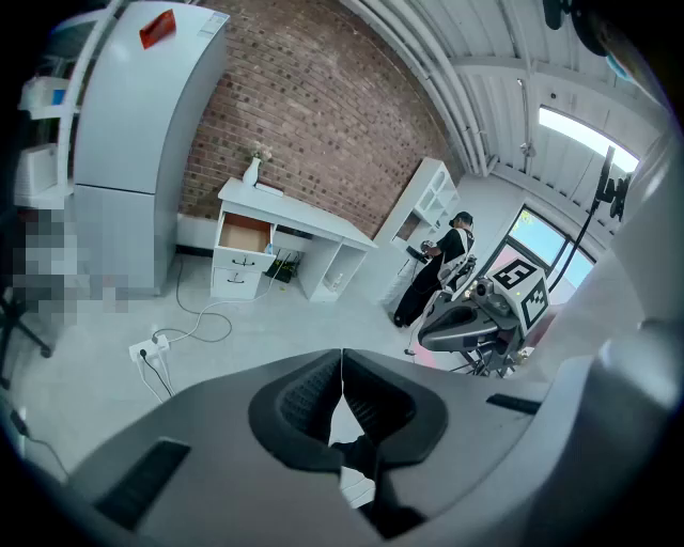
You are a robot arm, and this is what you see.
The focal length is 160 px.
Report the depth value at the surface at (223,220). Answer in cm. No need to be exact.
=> 71
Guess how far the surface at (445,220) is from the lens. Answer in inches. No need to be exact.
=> 84
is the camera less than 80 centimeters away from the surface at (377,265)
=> No.
